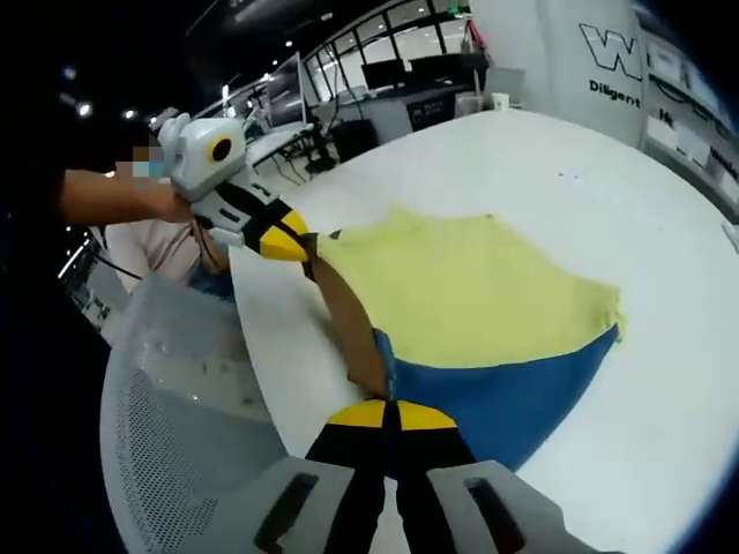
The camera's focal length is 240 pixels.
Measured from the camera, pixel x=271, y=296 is 32 cm away.
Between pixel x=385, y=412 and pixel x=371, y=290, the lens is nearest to pixel x=385, y=412.
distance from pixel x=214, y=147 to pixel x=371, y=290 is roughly 21 cm
